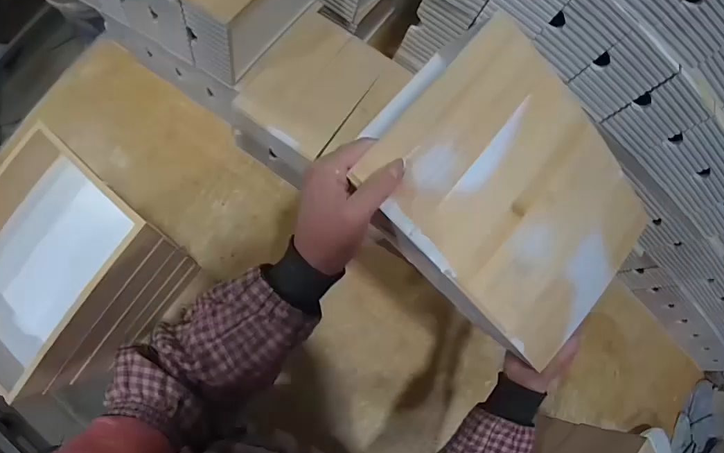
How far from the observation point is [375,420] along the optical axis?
58.3cm

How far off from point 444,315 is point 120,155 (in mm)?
552

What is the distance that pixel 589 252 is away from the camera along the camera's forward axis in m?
0.345

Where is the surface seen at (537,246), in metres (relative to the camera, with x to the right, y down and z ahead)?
(0.146, 0.017, 0.332)

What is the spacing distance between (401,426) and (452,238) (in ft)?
1.304

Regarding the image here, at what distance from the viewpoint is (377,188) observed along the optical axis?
0.278 m

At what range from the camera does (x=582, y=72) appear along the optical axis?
1.315 ft

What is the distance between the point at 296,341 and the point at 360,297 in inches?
12.49

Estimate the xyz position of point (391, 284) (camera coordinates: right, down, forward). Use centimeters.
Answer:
(4.5, 8.7, 63.4)

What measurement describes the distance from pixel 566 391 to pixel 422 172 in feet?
1.940

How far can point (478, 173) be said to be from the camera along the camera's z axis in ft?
1.025

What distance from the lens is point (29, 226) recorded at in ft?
0.995

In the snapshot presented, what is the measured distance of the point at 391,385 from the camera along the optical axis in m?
0.597

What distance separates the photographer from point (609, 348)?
2.178ft

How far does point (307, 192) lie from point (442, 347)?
0.423m

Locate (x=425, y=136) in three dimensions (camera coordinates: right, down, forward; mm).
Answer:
(47, -64, 301)

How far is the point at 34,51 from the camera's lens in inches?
43.49
